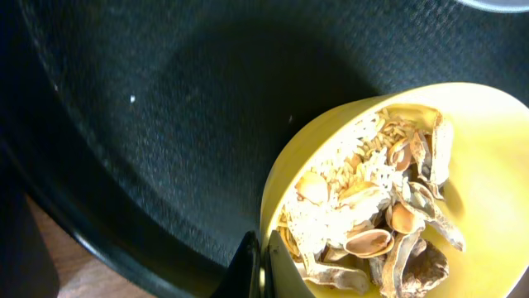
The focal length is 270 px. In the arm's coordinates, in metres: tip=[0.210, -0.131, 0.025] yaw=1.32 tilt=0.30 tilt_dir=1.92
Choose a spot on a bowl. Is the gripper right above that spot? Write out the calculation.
Bowl: pixel (485, 207)
Where the gripper would land: (244, 198)
Offset right in the picture ≈ 0.109 m
Offset up in the picture ≈ -0.002 m
Picture right, in the arm's axes = (cos(yaw), sin(yaw)) = (cos(1.32), sin(1.32)) = (0.248, 0.969)
Picture up, in the arm's axes = (-sin(yaw), cos(yaw)) = (-0.969, 0.248)
Move = offset right × picture right + offset up × picture up = 0.109 × (0.248, 0.969) + (-0.002) × (-0.969, 0.248) = (0.029, 0.105) m
Target = tip + move = (0.210, -0.131) + (0.029, 0.105) = (0.239, -0.026) m
Length of the move = √(0.029² + 0.105²) = 0.109 m
Lined up (within 0.02 m)? 0.109 ≥ 0.02, so no
